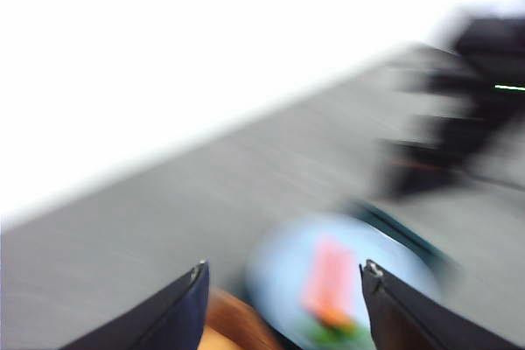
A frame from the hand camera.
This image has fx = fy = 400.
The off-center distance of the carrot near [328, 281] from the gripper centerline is 5.4cm right.
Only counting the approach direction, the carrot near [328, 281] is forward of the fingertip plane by 32.2cm.
